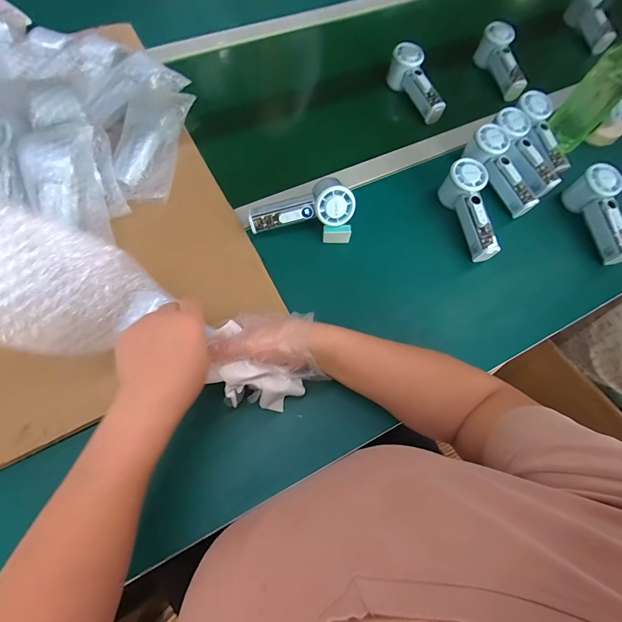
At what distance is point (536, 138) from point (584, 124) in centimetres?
9.0

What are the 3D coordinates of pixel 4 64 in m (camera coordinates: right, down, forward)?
(-0.477, -0.383, 0.526)

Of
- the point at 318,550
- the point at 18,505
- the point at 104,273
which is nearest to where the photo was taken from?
the point at 318,550

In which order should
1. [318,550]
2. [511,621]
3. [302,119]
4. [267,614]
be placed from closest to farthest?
[511,621] → [267,614] → [318,550] → [302,119]

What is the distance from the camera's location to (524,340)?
530mm

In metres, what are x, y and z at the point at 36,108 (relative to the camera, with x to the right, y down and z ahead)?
(-0.360, -0.265, 0.443)

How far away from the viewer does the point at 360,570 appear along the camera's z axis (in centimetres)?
21.0

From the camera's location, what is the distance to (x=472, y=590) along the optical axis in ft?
0.610

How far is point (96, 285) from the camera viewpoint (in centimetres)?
33.1

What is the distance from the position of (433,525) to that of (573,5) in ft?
3.810

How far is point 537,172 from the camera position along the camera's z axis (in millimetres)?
544

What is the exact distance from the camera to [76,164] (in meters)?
0.435

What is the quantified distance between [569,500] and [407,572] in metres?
0.111

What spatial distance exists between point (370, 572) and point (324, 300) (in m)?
0.661

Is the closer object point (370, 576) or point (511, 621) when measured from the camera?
point (511, 621)

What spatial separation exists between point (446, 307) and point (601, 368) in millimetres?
492

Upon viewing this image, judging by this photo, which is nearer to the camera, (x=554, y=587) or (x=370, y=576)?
(x=554, y=587)

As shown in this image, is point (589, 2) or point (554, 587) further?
point (589, 2)

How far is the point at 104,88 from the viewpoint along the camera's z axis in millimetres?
542

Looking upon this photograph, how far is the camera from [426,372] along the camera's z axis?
376 millimetres

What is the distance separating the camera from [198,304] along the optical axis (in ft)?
1.588

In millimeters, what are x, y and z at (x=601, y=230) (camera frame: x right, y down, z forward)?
(453, -126, 528)

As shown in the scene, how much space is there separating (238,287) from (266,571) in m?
0.344
